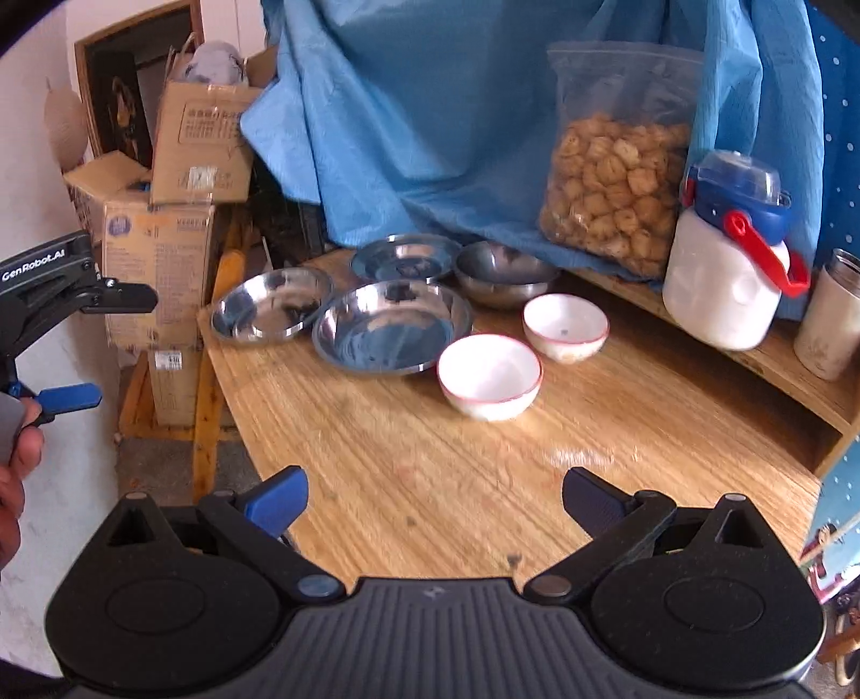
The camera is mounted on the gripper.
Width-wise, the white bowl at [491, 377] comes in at 3.4in.
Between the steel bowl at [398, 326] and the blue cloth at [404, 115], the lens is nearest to the steel bowl.
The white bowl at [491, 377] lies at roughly 13.7in from the camera.
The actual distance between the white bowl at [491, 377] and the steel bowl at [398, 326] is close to 5.2in.
